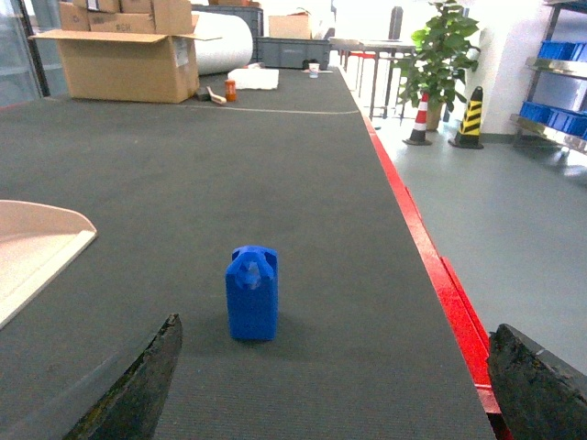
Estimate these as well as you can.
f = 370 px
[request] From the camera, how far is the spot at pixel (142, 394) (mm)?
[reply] 72 millimetres
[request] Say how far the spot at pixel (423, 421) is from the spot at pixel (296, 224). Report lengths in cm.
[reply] 36.4 centimetres
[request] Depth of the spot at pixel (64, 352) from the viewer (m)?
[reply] 0.350 metres
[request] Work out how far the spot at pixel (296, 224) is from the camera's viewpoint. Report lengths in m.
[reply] 0.604 metres
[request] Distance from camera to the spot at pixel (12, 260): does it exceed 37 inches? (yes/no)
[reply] no
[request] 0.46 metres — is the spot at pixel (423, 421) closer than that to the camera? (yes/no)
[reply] yes
